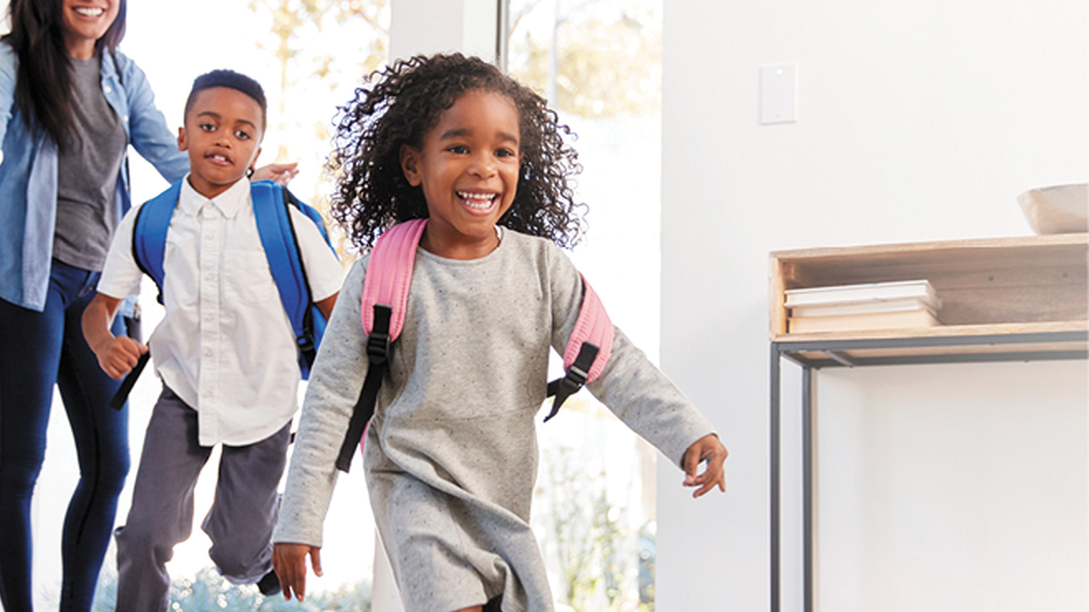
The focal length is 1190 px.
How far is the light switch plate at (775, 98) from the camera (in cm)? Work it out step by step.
Edges: (777, 64), (777, 123)
Physical span ~ 12.7 cm
Span in pixels = 123 - 64 = 59 px
Distance from the camera = focal length * physical span / span in pixels = 1190 * 12.7 / 59 = 256.2 cm
